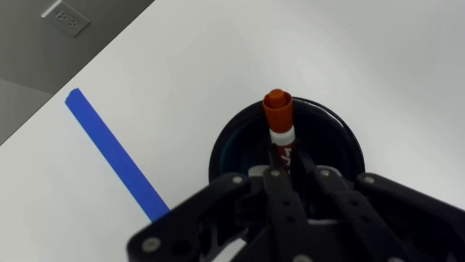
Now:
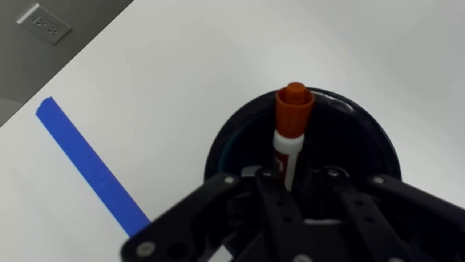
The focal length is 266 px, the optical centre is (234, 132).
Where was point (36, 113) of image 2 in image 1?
[65, 102]
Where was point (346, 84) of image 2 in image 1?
[339, 82]
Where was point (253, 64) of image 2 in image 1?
[256, 63]
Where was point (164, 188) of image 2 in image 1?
[175, 171]
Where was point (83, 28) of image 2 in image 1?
[101, 22]
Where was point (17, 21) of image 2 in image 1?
[41, 15]
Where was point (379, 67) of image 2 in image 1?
[370, 67]
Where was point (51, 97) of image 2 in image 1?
[77, 89]
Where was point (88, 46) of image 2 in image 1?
[110, 44]
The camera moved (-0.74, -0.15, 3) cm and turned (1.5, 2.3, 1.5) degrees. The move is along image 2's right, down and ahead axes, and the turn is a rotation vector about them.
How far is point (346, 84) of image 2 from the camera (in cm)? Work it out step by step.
Same point in image 1: (339, 82)
Lens distortion: small
Without the rotation = (339, 82) rotated by (-1.5, -2.3, -1.5) degrees = (325, 87)
Shift in x = 325 − 346 = -21 px
Pixels from centre = 325 − 234 = 91 px
Depth = (focal length × move right − pixels from centre × move ahead) / shift = (266 × (-0.74) − 91 × 3) / (-21) = (-196.84 − 273) / (-21) = -469.84 / (-21) = 22.4 cm
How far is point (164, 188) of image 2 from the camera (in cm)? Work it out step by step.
Same point in image 1: (175, 171)
Lens distortion: small
Without the rotation = (175, 171) rotated by (-1.5, -2.3, -1.5) degrees = (165, 180)
Shift in y = 180 − 188 = -8 px, too small to triangulate
Depth by eye ≈ 23.7 cm
